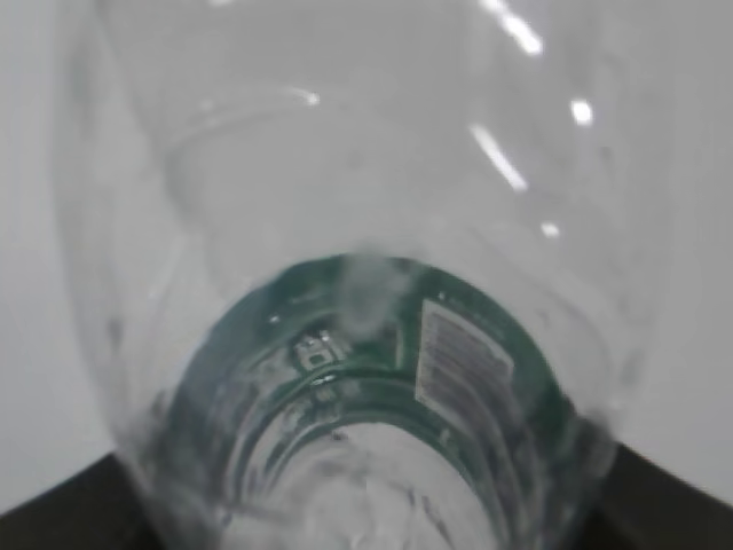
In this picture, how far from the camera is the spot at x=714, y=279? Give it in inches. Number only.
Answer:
13.9
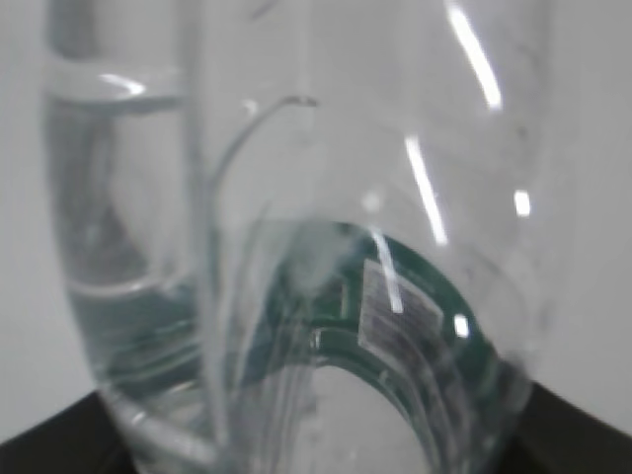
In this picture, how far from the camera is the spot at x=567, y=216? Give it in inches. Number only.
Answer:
11.5
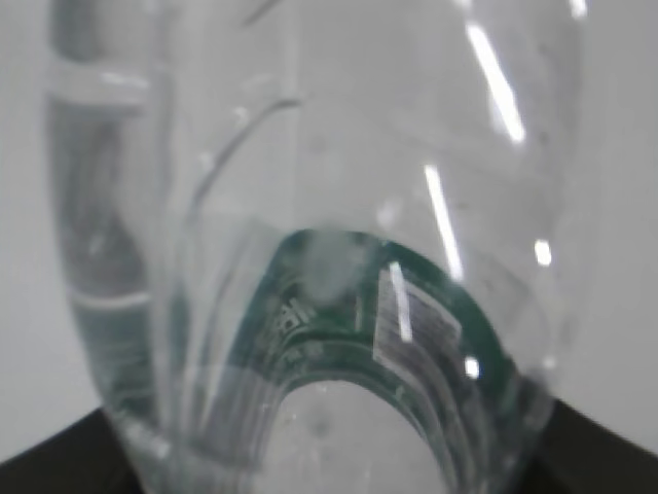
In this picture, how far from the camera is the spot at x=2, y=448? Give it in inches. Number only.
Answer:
10.8
